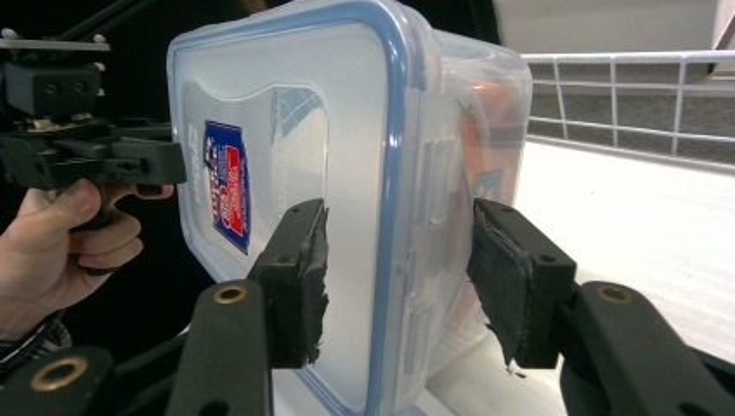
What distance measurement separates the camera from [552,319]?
7.5 centimetres

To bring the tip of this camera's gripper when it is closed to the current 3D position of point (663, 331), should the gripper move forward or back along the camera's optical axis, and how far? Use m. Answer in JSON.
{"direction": "back", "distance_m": 0.053}

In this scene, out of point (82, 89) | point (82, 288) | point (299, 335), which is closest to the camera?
point (299, 335)

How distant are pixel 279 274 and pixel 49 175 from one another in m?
0.216

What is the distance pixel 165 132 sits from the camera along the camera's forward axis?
0.261 metres

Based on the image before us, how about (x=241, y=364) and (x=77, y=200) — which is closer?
(x=241, y=364)

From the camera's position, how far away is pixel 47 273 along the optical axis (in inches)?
10.39

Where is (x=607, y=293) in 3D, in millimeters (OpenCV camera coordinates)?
(45, 16, 70)

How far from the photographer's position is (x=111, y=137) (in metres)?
0.249

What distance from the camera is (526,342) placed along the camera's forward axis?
77mm

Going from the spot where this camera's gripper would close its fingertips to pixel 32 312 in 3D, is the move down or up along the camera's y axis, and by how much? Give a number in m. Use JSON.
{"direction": "down", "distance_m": 0.071}

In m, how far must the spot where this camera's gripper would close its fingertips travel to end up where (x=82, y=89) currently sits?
0.263

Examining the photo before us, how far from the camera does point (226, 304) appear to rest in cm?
6.5

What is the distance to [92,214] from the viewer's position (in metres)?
0.241

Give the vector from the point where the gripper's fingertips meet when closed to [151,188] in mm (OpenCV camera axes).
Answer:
(-161, -23, 153)

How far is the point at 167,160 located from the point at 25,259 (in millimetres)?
135

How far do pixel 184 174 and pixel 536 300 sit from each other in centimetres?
21.0

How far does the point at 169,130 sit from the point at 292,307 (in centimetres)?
23.8

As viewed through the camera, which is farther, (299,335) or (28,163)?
(28,163)

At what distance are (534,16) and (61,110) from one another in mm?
1754

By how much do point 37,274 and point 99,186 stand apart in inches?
3.03

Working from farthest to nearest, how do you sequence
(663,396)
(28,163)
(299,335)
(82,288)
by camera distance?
(82,288) > (28,163) > (299,335) > (663,396)

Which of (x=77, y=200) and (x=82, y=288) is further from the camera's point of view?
(x=82, y=288)

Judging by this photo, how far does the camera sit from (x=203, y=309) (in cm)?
6.4

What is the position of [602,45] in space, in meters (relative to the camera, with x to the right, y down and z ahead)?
(0.933, -0.644, 1.472)

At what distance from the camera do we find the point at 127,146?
21.8 cm

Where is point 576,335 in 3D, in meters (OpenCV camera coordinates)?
(0.037, 0.022, 0.066)
